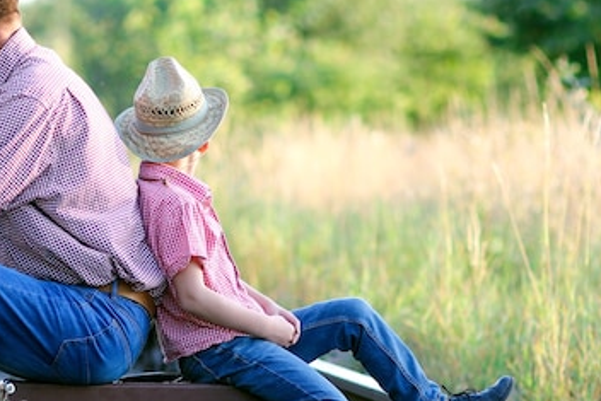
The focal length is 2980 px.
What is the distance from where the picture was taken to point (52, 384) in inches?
318

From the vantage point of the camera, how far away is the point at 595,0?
55.9 metres

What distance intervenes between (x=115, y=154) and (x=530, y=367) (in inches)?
128

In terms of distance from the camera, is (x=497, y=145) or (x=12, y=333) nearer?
(x=12, y=333)

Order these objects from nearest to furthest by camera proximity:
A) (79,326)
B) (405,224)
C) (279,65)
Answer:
(79,326), (405,224), (279,65)

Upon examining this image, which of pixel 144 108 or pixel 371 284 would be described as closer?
pixel 144 108

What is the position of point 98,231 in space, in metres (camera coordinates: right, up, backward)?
(-0.54, -0.08, -8.03)

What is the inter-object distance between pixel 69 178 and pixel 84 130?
0.15 meters

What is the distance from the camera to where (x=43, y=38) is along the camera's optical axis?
236 feet

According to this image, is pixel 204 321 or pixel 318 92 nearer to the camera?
pixel 204 321

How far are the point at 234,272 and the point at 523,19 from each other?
49.4 meters

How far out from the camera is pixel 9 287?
311 inches

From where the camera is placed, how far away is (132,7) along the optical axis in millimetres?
44744

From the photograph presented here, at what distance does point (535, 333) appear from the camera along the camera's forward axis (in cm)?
1154

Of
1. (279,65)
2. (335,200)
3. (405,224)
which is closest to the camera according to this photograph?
(405,224)

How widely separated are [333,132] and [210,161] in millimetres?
6294

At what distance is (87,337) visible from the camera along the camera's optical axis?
791 cm

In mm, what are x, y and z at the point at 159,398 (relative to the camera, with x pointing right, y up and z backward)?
(-383, -539, -8103)

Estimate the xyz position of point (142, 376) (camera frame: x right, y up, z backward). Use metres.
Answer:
(-0.46, -0.52, -8.74)

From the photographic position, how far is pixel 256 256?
688 inches

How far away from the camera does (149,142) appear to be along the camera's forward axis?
27.8 feet

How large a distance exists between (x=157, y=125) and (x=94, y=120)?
0.36 metres

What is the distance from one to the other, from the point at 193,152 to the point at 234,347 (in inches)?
25.6
